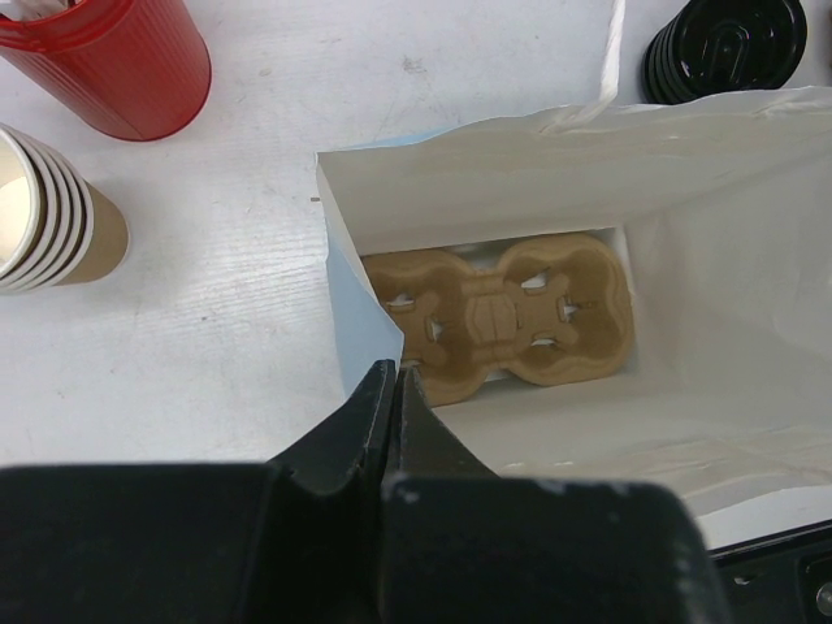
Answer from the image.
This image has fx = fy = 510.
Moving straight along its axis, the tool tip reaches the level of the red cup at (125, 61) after 198 mm.
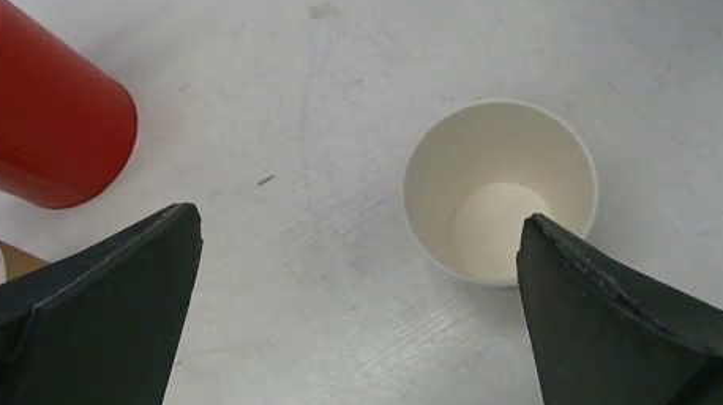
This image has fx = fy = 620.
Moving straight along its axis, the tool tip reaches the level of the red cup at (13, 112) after 150 mm.
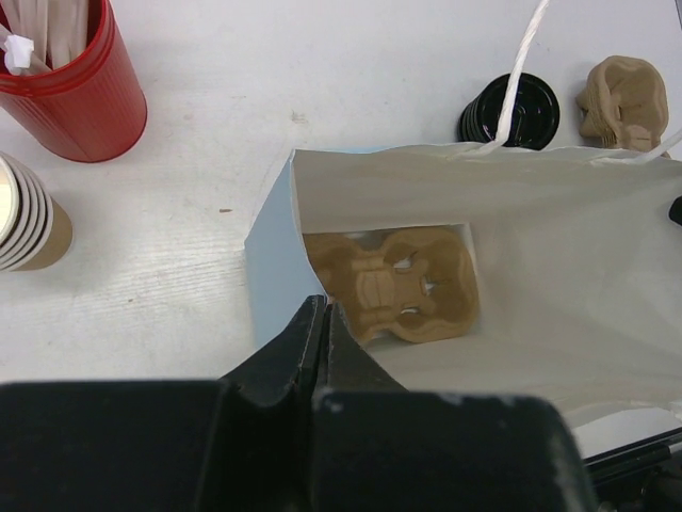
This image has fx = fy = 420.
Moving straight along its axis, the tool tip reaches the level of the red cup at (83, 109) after 195 mm.
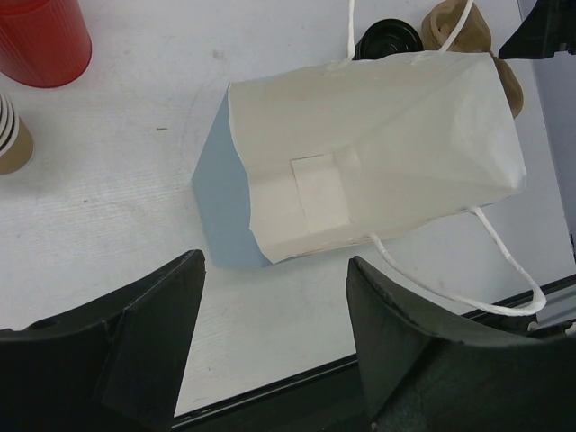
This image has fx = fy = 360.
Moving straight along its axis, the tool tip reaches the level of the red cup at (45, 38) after 250 mm.
